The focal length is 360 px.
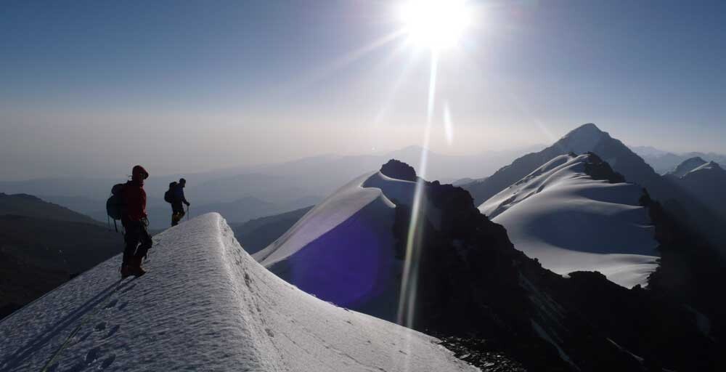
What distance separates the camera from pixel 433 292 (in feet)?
91.7

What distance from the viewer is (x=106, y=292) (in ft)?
25.5

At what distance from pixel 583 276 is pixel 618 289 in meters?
3.48

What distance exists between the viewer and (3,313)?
1312 inches

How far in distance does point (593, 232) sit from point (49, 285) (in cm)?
8993

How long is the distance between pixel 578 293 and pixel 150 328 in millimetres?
44986

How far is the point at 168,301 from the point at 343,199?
39413 millimetres

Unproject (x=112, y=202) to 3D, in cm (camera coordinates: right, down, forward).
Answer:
(-601, 39, 859)

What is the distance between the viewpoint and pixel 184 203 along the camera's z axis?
17000 mm

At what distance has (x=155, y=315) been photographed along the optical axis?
598cm

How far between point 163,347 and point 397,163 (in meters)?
60.3

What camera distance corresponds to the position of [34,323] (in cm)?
719

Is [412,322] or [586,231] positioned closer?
[412,322]

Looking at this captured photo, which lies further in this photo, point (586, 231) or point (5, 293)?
point (586, 231)

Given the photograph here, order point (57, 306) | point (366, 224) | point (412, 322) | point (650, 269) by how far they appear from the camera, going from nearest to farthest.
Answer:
point (57, 306) → point (412, 322) → point (366, 224) → point (650, 269)

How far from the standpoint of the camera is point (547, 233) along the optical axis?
6712 centimetres

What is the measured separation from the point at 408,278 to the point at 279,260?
10471 mm

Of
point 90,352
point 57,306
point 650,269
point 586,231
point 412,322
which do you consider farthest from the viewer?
point 586,231

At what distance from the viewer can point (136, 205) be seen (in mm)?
8719

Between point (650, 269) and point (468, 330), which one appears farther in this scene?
point (650, 269)

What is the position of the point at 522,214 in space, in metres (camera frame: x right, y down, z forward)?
(34.88, 6.28, 78.25)

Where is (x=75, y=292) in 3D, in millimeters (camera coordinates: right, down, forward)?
(-6763, 2505, 8422)

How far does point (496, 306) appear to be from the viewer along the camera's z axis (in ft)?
97.8
